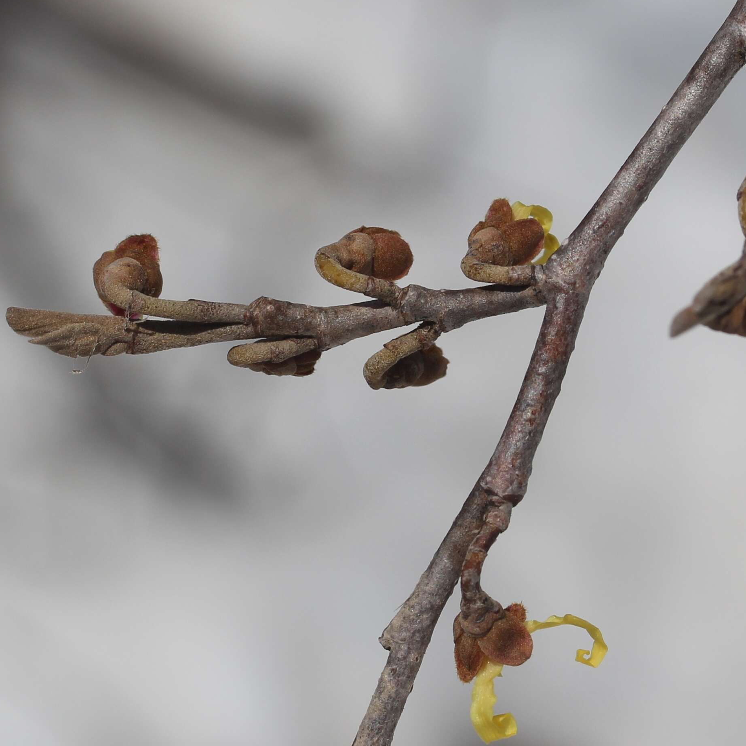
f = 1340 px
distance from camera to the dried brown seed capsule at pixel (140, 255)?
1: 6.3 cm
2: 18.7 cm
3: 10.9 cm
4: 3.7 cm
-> 3
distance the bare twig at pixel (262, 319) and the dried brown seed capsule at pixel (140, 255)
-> 1.1 cm
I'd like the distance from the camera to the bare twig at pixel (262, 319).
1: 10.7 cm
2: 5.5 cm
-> 1
